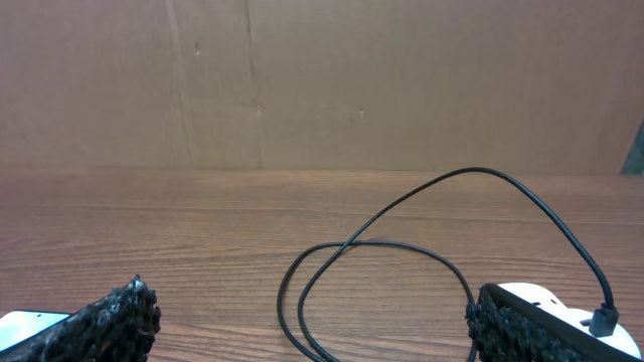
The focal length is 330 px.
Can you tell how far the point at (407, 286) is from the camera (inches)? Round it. About 14 inches
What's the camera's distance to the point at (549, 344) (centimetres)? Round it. About 7 centimetres
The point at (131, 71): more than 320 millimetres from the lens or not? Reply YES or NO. YES
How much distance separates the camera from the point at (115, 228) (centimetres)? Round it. About 47 centimetres
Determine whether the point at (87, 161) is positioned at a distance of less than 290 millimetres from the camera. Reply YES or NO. NO
